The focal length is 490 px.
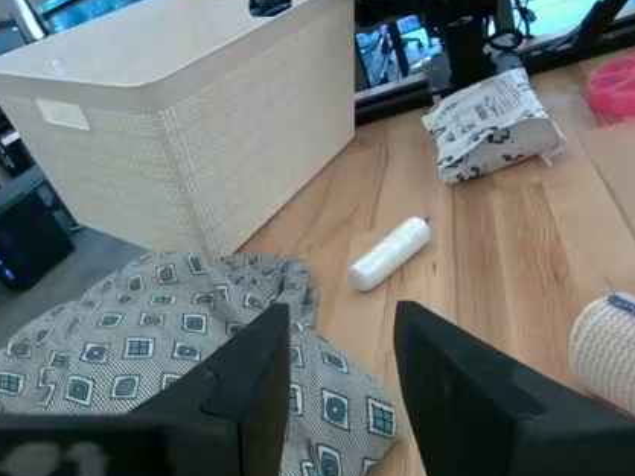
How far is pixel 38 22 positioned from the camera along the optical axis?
3969 mm

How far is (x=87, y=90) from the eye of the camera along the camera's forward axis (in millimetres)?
394

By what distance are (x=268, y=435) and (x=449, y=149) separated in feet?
1.498

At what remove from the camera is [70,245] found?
3531mm

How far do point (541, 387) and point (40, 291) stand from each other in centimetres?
349.1

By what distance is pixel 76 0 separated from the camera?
158.66 inches

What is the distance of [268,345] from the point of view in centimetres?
8.1

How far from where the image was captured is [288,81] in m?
0.516

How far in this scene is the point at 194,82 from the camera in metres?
0.403

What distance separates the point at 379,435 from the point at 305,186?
0.415 m

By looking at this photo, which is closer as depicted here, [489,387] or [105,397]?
[489,387]

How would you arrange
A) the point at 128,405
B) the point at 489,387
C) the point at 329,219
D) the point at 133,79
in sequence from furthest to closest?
the point at 133,79, the point at 329,219, the point at 128,405, the point at 489,387

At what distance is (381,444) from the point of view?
0.260 m

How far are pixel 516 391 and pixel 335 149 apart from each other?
2.021 ft

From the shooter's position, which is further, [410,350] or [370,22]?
[370,22]

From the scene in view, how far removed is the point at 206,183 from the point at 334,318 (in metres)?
0.180

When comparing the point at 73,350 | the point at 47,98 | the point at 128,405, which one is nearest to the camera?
the point at 128,405

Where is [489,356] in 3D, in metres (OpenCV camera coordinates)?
(0.027, 0.019, 0.079)

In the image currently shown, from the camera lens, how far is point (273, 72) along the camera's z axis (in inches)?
19.25

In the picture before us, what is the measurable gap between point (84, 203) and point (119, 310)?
0.285 metres

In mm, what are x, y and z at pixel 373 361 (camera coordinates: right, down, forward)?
(38, 84, 337)

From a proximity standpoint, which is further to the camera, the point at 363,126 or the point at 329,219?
the point at 363,126

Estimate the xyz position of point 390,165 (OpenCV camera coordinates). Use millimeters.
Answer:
(88, -88, 599)
